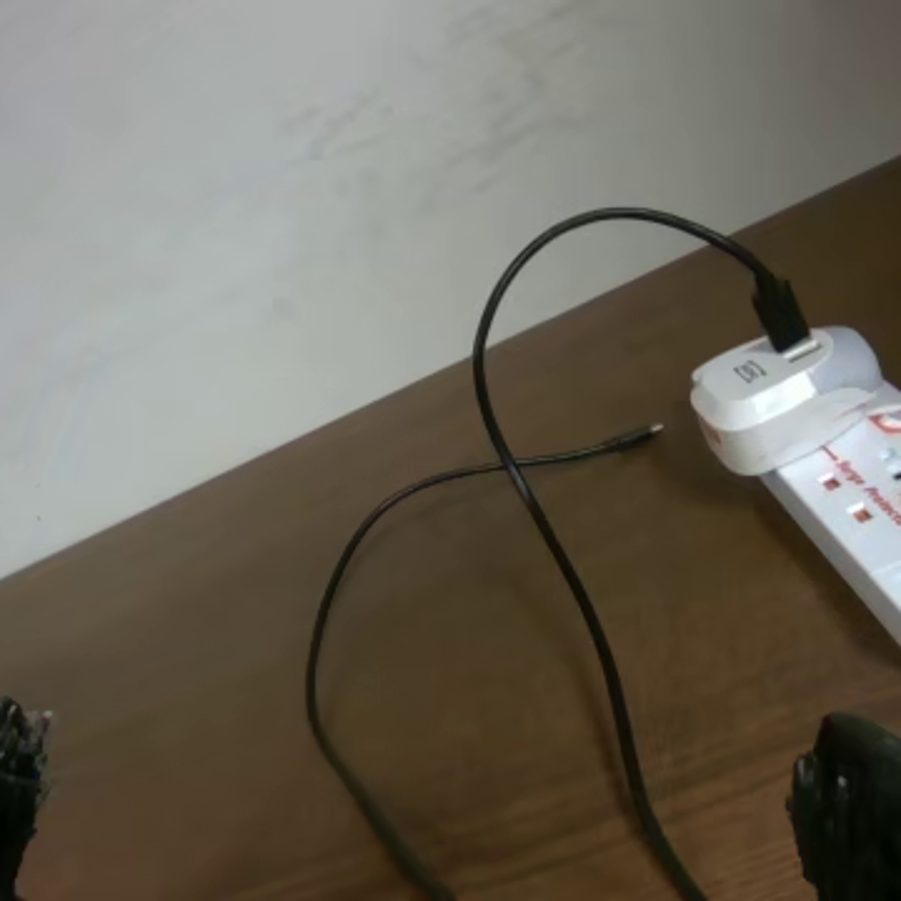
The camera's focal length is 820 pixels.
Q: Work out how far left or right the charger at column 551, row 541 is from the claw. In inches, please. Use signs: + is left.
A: -2.3
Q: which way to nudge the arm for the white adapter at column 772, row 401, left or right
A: right
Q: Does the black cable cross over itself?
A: Yes, it does
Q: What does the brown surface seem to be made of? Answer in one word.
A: Wood
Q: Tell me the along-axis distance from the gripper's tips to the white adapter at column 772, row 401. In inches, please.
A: 9.0
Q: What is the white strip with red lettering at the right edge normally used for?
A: Powering electrical devices
